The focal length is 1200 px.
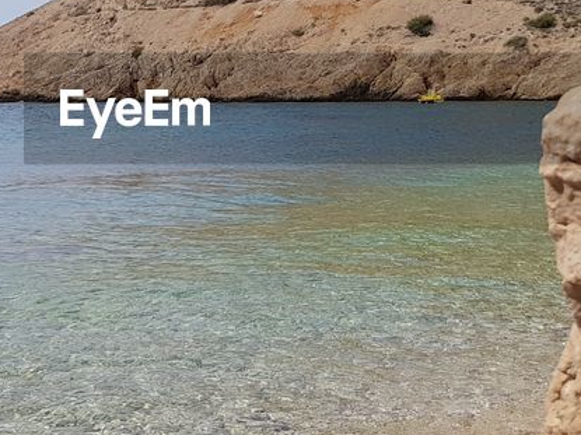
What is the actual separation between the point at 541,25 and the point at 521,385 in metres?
48.8

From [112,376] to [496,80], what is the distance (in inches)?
1909

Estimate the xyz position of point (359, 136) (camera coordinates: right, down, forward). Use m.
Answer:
(2.19, -2.61, 38.45)

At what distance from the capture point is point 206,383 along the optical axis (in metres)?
9.08

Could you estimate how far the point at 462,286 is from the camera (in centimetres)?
1287

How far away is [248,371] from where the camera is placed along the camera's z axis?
9381 mm

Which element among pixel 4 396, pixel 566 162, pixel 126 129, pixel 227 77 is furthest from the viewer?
pixel 227 77

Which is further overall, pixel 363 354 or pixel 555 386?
pixel 363 354

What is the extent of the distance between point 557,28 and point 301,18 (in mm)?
13030

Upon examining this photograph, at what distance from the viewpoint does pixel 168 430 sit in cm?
794

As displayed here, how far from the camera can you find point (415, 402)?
8534 millimetres

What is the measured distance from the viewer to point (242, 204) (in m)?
21.1

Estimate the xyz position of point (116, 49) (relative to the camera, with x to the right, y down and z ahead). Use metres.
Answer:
(-9.45, -9.15, 65.01)

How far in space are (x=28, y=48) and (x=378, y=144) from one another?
41796 mm

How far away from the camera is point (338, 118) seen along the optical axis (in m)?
48.6

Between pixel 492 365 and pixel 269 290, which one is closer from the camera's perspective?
pixel 492 365

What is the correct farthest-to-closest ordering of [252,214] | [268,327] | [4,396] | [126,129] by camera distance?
[126,129] → [252,214] → [268,327] → [4,396]

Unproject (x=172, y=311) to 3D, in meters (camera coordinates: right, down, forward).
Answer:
(-1.14, 0.90, 11.83)

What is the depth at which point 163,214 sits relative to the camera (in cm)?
1997

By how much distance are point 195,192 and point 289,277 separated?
33.6 ft

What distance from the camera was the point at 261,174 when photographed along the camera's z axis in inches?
1069

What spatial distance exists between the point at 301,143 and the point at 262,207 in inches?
620

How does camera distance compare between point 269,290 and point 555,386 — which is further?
point 269,290
